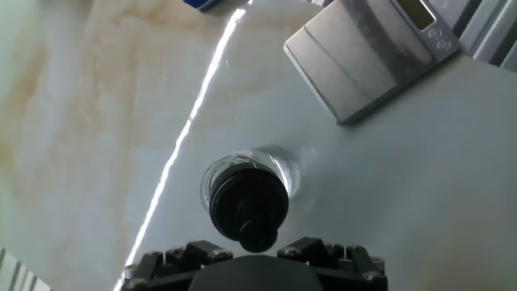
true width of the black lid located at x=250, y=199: 5.9 centimetres
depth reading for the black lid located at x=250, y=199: 28.2 centimetres
